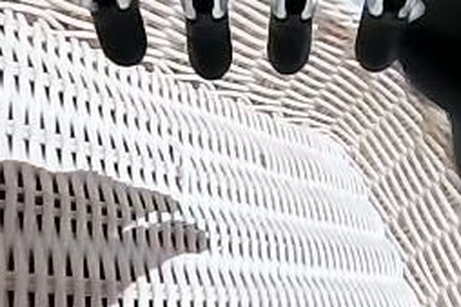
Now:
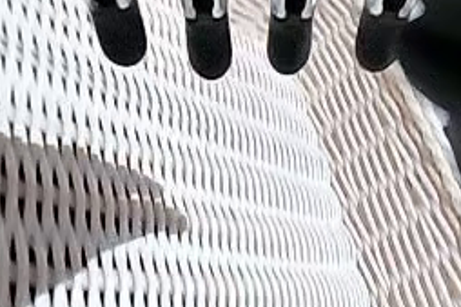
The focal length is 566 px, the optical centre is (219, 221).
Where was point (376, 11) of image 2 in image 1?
on the gripper
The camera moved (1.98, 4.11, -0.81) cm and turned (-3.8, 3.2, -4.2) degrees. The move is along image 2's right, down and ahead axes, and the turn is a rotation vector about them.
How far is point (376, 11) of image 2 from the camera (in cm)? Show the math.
Match in image 1: it moves with the camera, so can't triangulate
Depth by eye ≈ 14.4 cm
